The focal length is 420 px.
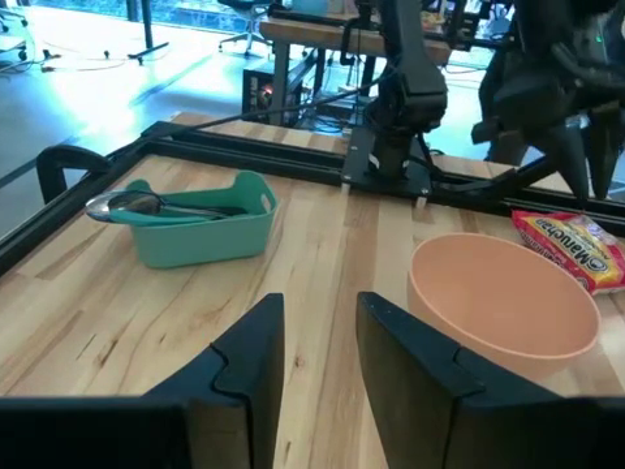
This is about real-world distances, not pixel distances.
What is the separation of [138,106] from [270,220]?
3.134 metres

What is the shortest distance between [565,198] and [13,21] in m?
5.402

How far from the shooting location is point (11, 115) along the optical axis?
9.209 ft

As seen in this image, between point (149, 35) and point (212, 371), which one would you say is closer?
point (212, 371)

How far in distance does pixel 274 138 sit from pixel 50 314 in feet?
1.547

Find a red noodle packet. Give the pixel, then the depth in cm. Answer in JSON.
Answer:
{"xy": [582, 245], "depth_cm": 49.2}

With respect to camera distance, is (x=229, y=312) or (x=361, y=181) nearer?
(x=229, y=312)

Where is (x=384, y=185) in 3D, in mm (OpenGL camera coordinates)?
(99, 68, -596)

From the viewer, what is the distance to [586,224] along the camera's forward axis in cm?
53.5

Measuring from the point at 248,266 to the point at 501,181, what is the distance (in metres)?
0.368

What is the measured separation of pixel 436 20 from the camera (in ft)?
6.229

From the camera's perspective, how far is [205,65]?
13.518 ft

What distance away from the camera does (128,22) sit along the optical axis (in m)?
4.769

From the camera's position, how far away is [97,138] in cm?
264.9

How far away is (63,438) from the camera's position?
0.034 meters

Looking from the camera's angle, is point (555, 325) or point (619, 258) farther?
point (619, 258)

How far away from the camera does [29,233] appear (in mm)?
430

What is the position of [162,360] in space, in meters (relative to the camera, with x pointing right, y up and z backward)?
(-0.125, -0.104, -0.340)
